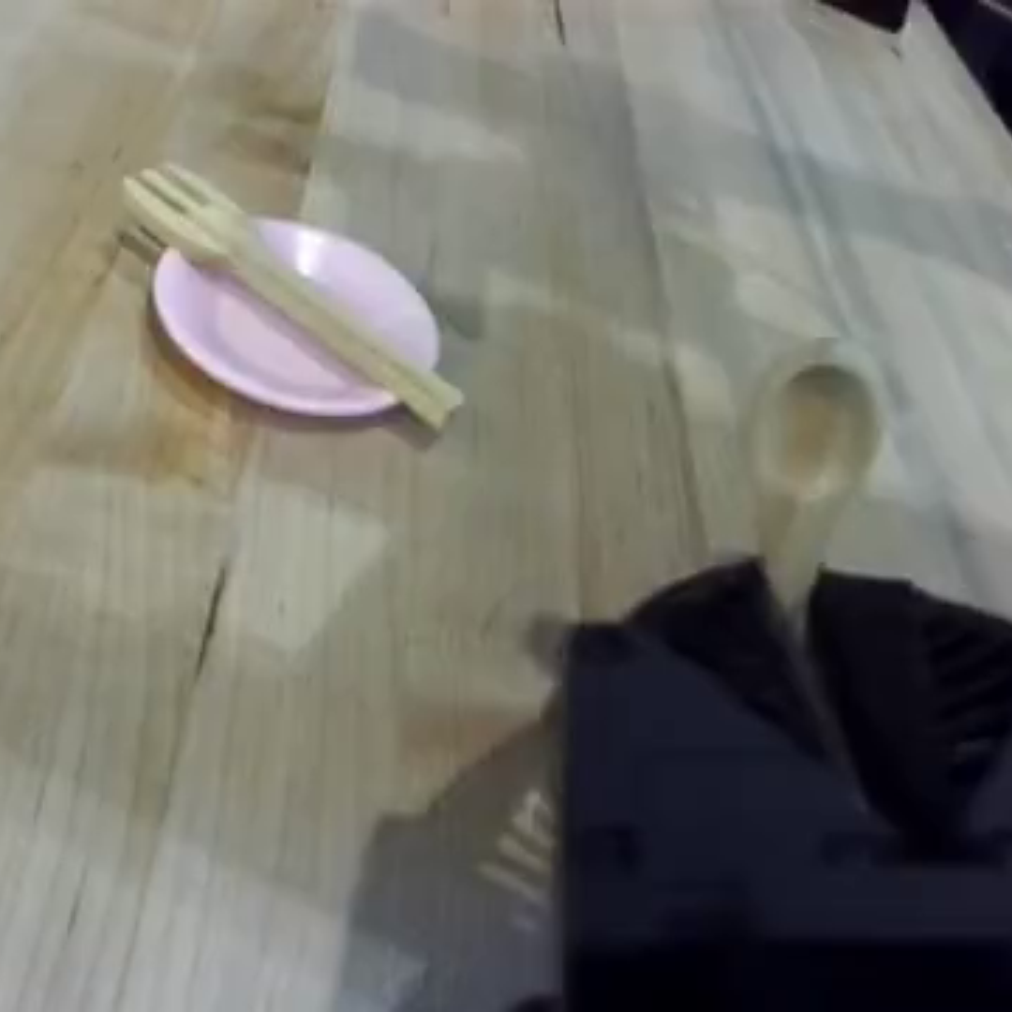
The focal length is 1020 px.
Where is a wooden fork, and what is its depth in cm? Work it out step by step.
Pixel: (178, 206)
Edge pixels: (137, 174), (452, 410)
Size in the image = √((452 − 137)² + (410 − 174)²) = 394 px
Real size ≈ 11.0 cm
Depth = focal length × real size ÷ size in the image = 1020 × 11.0 ÷ 394 = 28.5 cm
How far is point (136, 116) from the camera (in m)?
0.33
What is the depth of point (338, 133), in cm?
37.6
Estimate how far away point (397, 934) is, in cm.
19.8
